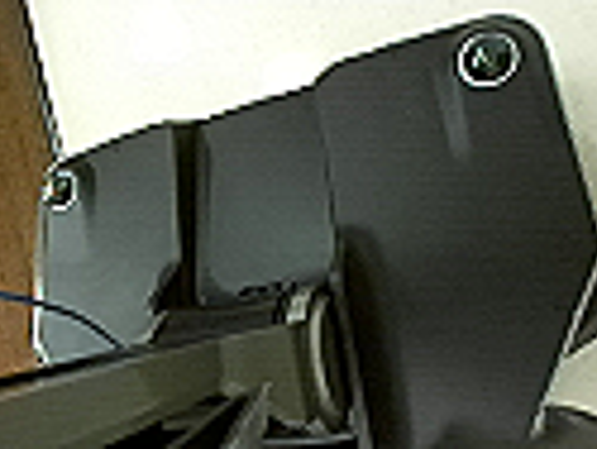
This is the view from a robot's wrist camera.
[request] camera to point (594, 222) distance pls
Options: 34.0 centimeters | 23.5 centimeters
[reply] 34.0 centimeters
[request] How far is it from point (594, 298) over to point (499, 217)?
Options: 19.8 centimeters | 10.7 centimeters
[reply] 10.7 centimeters
[request] How much distance separates the camera from point (503, 179)?
Options: 72.0 centimeters | 19.1 centimeters | 37.1 centimeters
[reply] 37.1 centimeters
